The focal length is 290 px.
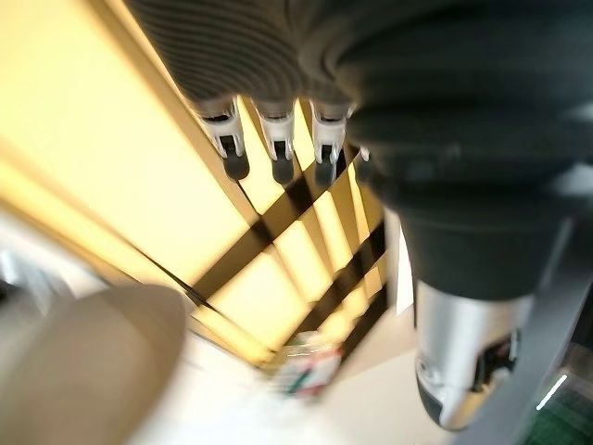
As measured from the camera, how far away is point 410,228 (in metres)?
0.07

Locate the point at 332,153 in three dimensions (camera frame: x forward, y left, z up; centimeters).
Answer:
(17.2, -1.7, 5.1)

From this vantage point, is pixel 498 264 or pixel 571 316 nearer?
pixel 498 264

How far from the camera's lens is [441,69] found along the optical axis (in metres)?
0.05

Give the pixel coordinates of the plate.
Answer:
(94, 362)

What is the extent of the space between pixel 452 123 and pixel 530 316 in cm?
23.4

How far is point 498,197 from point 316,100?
61mm

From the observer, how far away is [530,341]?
0.745 ft

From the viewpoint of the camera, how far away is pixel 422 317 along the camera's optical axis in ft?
0.25

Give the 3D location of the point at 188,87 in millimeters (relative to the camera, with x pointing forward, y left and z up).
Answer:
(88, 34, 46)

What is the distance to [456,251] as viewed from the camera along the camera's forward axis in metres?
0.06

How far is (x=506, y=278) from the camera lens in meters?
0.06

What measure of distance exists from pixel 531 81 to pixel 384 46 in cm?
2.3

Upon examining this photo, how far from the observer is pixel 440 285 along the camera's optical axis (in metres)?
0.07

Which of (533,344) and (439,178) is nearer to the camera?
(439,178)

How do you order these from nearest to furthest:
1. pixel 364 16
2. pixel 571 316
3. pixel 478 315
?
pixel 364 16, pixel 478 315, pixel 571 316

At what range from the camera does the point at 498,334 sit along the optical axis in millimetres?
69

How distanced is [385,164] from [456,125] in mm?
15
